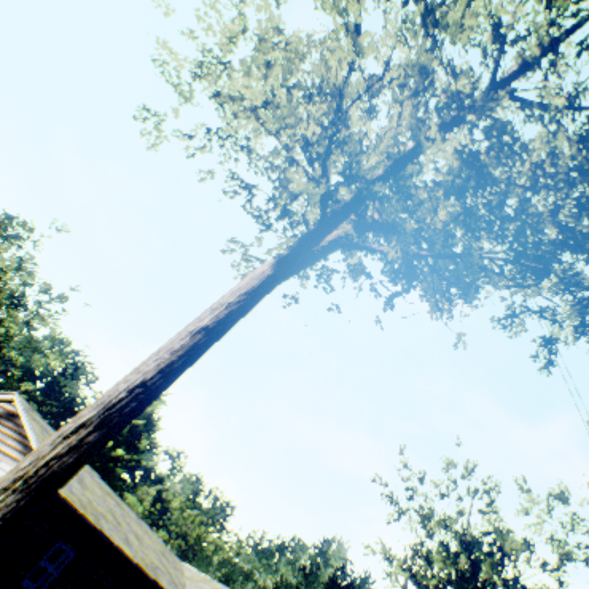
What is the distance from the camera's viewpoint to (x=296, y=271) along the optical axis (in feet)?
34.4

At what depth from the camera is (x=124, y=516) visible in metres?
25.5

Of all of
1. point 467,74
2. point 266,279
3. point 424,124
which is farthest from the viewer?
point 467,74

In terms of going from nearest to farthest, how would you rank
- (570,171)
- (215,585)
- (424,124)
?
1. (424,124)
2. (570,171)
3. (215,585)

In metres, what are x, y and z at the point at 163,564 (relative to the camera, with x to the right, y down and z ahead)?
(-6.00, 12.94, 25.77)

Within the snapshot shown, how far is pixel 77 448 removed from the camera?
7365mm

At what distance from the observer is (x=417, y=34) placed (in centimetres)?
876

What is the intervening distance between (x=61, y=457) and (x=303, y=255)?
524 cm

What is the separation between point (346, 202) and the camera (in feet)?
34.5

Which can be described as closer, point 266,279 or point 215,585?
point 266,279

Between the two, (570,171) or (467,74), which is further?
(467,74)

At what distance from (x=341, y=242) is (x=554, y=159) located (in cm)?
727

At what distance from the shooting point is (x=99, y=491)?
24.3m

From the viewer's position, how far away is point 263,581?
219 feet

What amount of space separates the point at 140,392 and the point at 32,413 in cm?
1761

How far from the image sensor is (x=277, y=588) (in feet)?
217

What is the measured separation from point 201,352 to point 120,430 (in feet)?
5.51

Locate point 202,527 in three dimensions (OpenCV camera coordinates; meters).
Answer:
(-13.39, 36.37, 82.78)

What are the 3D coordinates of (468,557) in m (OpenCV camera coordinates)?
(11.86, 17.73, 32.69)

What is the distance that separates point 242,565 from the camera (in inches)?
2751

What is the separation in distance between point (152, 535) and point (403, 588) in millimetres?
18504

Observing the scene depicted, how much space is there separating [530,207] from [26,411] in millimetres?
20413
